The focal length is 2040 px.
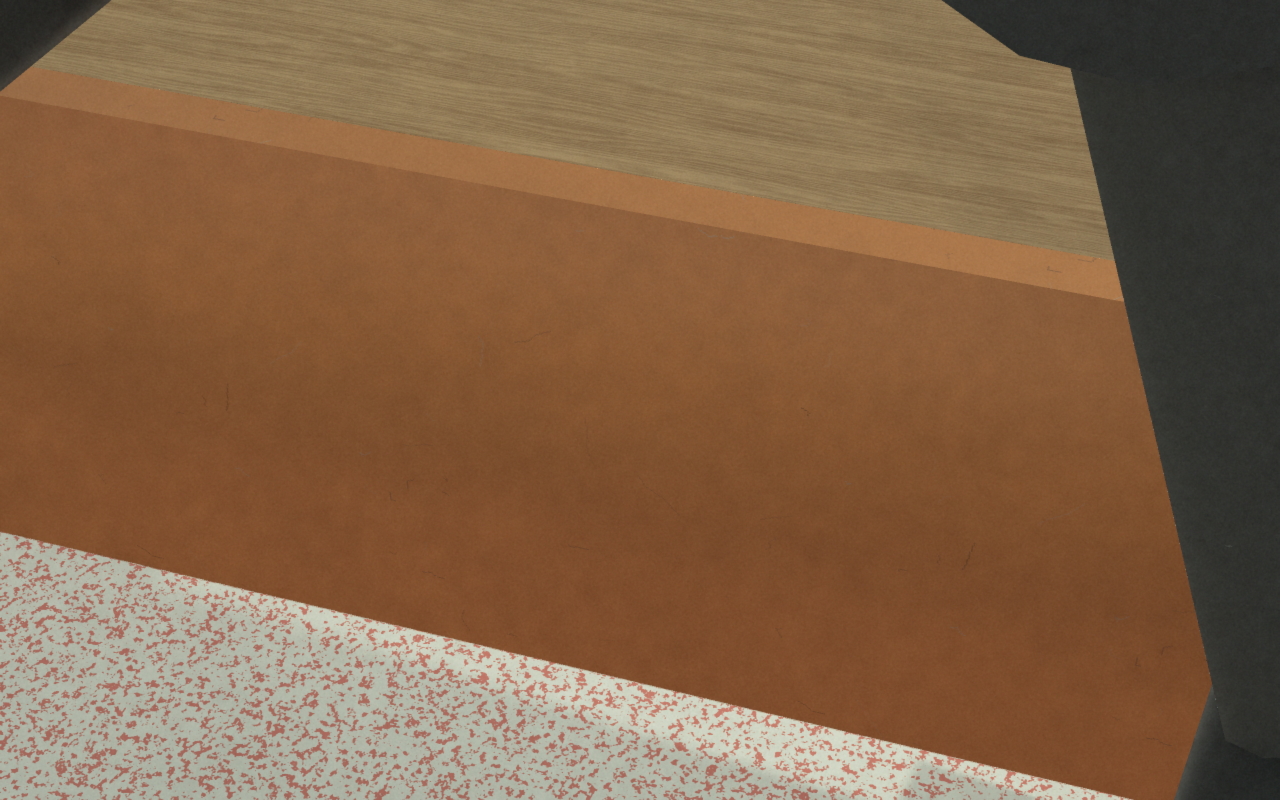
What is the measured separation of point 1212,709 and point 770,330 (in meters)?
0.24

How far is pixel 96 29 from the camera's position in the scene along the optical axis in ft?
8.41

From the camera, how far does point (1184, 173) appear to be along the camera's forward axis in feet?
1.24

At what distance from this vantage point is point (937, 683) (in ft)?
2.62

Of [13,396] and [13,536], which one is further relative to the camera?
[13,396]

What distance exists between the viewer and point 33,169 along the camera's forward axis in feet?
2.50

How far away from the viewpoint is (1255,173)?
0.37 m

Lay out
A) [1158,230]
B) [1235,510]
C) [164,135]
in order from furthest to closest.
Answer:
1. [164,135]
2. [1235,510]
3. [1158,230]

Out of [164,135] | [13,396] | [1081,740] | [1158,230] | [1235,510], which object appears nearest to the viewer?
[1158,230]

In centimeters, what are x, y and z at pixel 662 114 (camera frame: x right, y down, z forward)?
(2.7, -33.8, 241.8)

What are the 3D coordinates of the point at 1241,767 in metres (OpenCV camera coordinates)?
(0.139, 0.085, 0.474)

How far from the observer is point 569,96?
2447 mm

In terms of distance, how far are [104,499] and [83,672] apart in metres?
0.21

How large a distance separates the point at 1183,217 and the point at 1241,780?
0.503ft

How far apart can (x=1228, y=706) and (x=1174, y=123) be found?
0.16m

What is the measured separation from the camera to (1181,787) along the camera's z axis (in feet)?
1.65

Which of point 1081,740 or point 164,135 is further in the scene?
point 1081,740

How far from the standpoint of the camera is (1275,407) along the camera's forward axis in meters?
0.40

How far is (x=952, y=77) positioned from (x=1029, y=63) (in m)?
0.10

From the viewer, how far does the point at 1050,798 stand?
0.65 metres

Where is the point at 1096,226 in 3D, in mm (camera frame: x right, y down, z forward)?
(504, -191, 2255)

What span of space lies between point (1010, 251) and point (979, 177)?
1685mm
